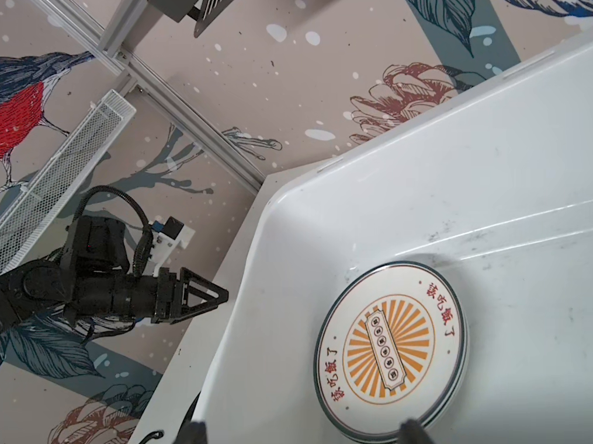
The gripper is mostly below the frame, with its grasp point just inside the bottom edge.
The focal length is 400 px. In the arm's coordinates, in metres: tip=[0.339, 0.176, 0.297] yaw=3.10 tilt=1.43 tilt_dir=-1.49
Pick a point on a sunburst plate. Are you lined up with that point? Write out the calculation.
Sunburst plate: pixel (388, 352)
Where the gripper would land if lowered straight down: below the picture
Gap right in the picture ≈ -0.095 m
Gap up in the picture ≈ 0.198 m
Picture right, in the arm's axes = (cos(yaw), sin(yaw)) = (cos(3.10), sin(3.10)) = (-0.999, 0.042)
Picture up, in the arm's axes = (-sin(yaw), cos(yaw)) = (-0.042, -0.999)
Move = gap right · picture right + gap up · picture up = -0.095 · (-0.999, 0.042) + 0.198 · (-0.042, -0.999) = (0.087, -0.202) m
New position = tip + move = (0.339, 0.176) + (0.087, -0.202) = (0.426, -0.026) m
Distance to move = √(0.087² + (-0.202)²) = 0.220 m
Lined up (within 0.02 m)? 0.220 ≥ 0.02, so no
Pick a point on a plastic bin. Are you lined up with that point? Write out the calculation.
Plastic bin: pixel (531, 143)
Where the gripper would land if lowered straight down: below the picture
Gap right in the picture ≈ 0.114 m
Gap up in the picture ≈ 0.263 m
Picture right, in the arm's axes = (cos(yaw), sin(yaw)) = (cos(3.10), sin(3.10)) = (-0.999, 0.042)
Picture up, in the arm's axes = (-sin(yaw), cos(yaw)) = (-0.042, -0.999)
Move = gap right · picture right + gap up · picture up = 0.114 · (-0.999, 0.042) + 0.263 · (-0.042, -0.999) = (-0.125, -0.258) m
New position = tip + move = (0.339, 0.176) + (-0.125, -0.258) = (0.214, -0.082) m
Distance to move = √((-0.125)² + (-0.258)²) = 0.287 m
Lined up (within 0.02 m)? 0.287 ≥ 0.02, so no
